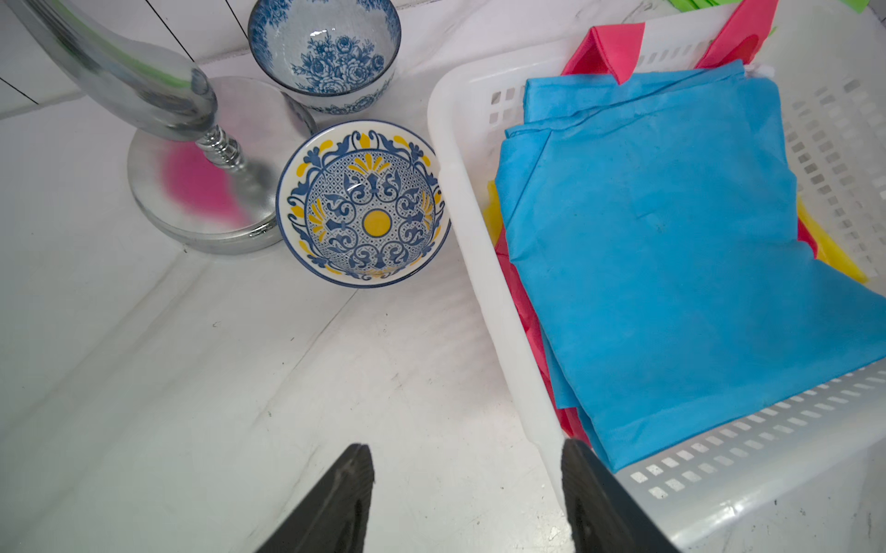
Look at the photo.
Query: Suppose you drive the end effector forward by 40 centimetres. Would you still come up short of the yellow-centred bowl at (365,206)? (yes/no)
Result: no
Query: The deeper ceramic bowl at (326,51): offset from the fingertips, in the hand frame (centimetres)? Round it. Write numbers in words.
Result: twelve centimetres to the left, thirteen centimetres up and twenty-eight centimetres forward
Query: In this wrist-cam shot, is the yellow-centred bowl at (365,206) on the left or the right side of the fingers?
Result: left
